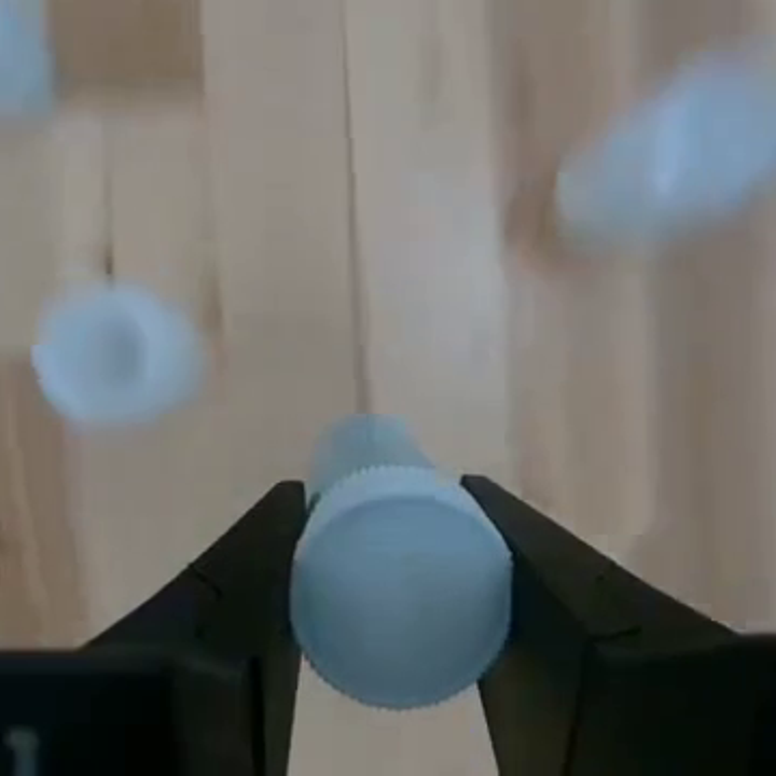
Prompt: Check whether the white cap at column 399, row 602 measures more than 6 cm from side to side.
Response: Nope

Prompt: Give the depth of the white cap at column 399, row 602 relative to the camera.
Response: Approx. 8.1 cm

